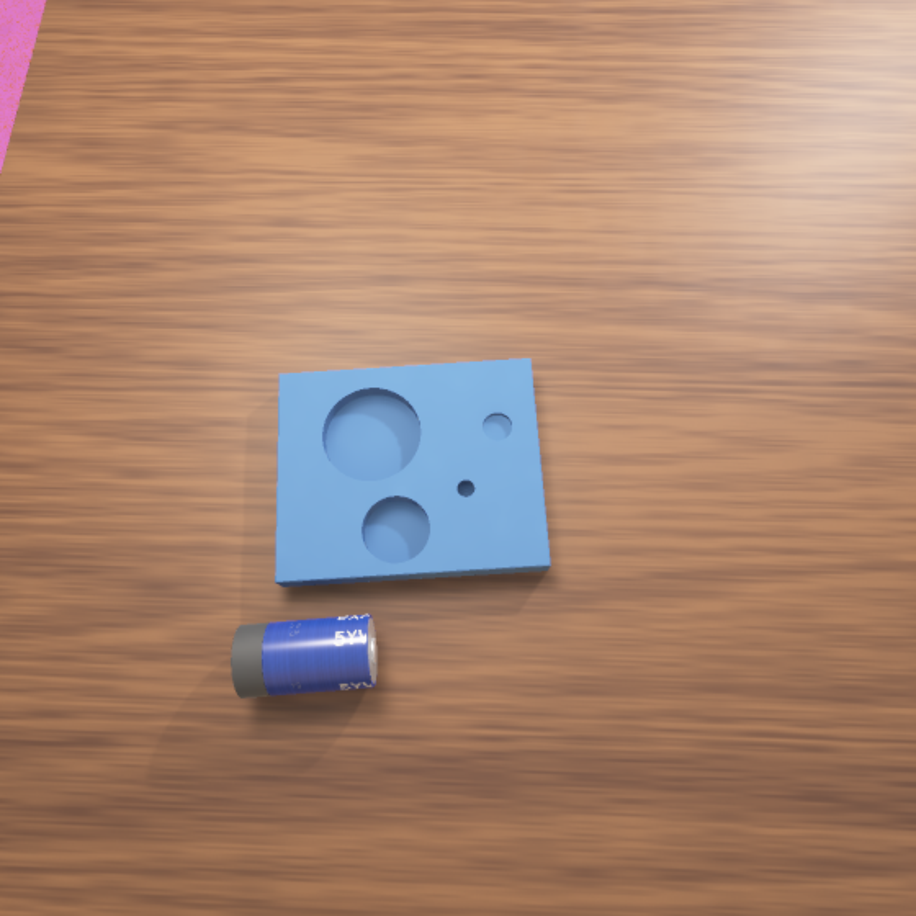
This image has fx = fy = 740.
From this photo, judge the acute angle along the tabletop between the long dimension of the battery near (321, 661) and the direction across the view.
4 deg

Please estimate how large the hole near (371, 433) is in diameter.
5 centimeters

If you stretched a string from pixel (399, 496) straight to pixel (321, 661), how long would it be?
9 centimeters

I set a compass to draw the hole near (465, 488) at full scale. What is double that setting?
1 centimeter

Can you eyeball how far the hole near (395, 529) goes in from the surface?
1 centimeter

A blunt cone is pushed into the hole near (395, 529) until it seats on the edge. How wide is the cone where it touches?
3 centimeters

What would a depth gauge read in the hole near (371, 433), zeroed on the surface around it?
1 centimeter

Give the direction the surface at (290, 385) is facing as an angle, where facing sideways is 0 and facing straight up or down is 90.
90 deg

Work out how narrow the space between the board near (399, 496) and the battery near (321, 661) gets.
2 centimeters

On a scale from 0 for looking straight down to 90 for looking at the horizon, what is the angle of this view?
18 deg

